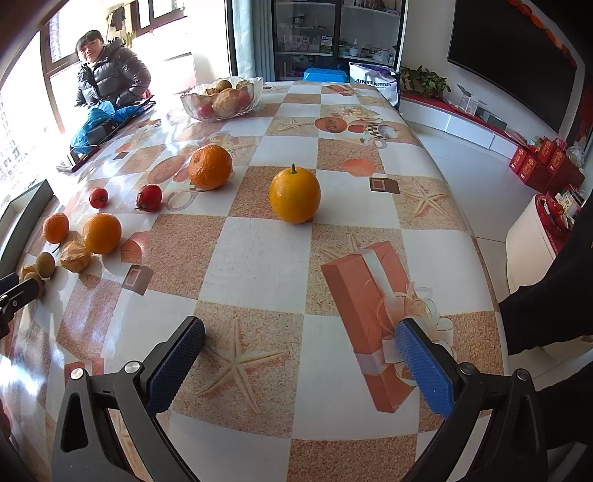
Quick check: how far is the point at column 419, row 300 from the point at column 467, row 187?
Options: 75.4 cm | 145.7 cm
145.7 cm

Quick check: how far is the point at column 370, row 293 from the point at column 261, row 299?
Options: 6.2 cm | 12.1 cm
6.2 cm

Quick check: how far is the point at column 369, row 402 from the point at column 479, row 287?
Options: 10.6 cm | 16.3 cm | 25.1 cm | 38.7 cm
10.6 cm

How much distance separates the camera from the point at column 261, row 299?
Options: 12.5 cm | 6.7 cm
12.5 cm

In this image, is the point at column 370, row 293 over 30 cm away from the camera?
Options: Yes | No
No

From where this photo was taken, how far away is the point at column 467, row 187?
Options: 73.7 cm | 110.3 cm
110.3 cm

